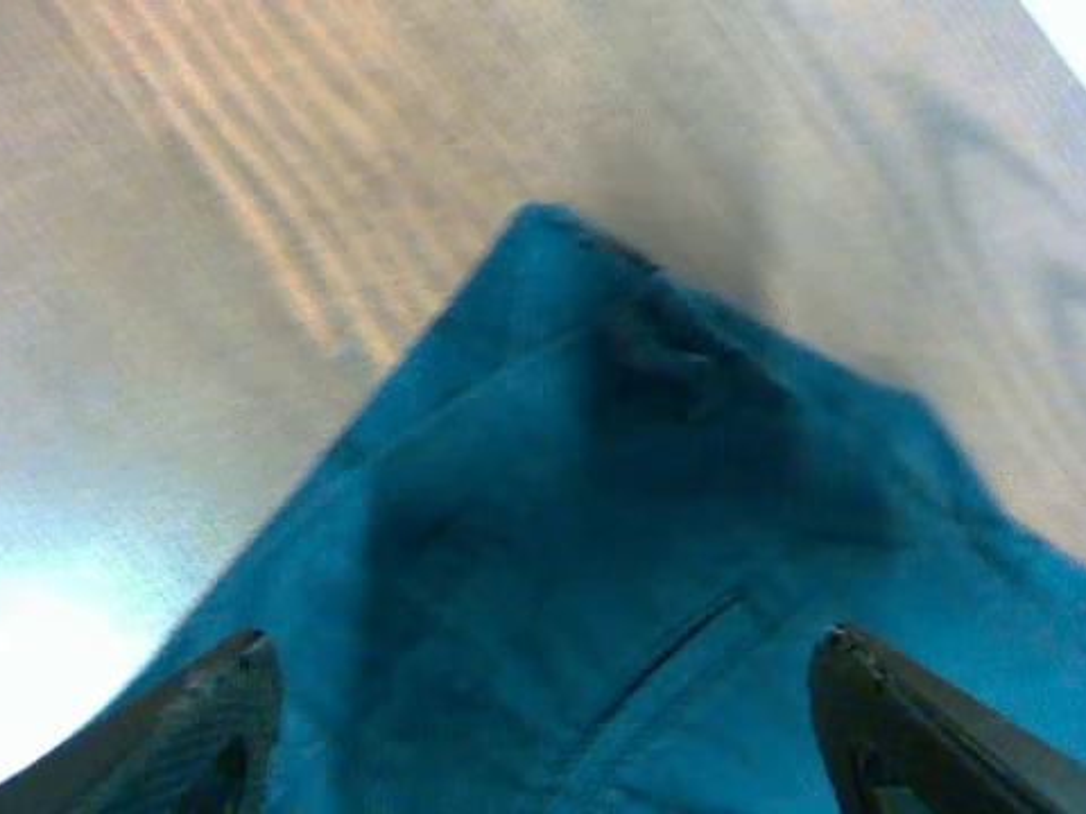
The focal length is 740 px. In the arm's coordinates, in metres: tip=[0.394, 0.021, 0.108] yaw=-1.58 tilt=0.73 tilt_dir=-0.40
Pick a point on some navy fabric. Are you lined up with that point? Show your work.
Navy fabric: pixel (621, 494)
Where the gripper would land, going straight down: (404, 607)
Offset right in the image ≈ 0.066 m
Offset up in the image ≈ 0.035 m
Image right, in the arm's axes = (cos(yaw), sin(yaw)) = (cos(-1.58), sin(-1.58)) = (-0.009, -1.000)
Image up, in the arm's axes = (-sin(yaw), cos(yaw)) = (1.000, -0.009)
Move = offset right × image right + offset up × image up = 0.066 × (-0.009, -1.000) + 0.035 × (1.000, -0.009) = (0.034, -0.066) m
New position = tip + move = (0.394, 0.021) + (0.034, -0.066) = (0.428, -0.045) m
Distance to move = √(0.034² + (-0.066)²) = 0.074 m
Lined up (within 0.02 m)? 0.074 ≥ 0.02, so no
